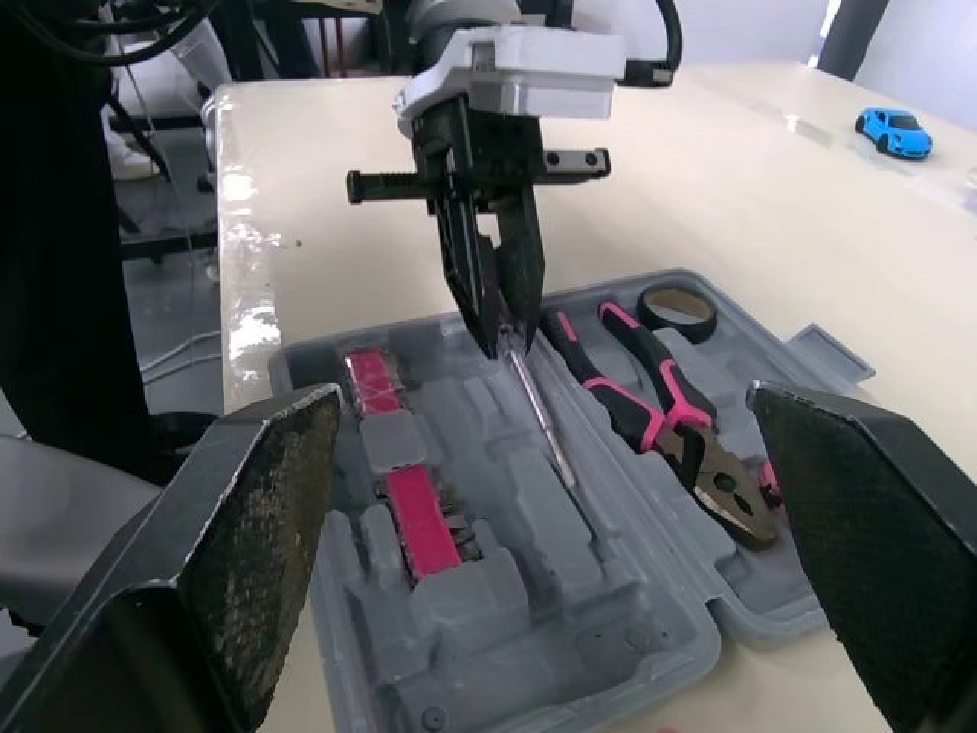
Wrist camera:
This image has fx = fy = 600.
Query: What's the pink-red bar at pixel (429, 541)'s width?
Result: 1.5 centimeters
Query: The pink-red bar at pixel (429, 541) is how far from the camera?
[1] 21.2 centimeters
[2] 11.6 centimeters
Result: [1] 21.2 centimeters
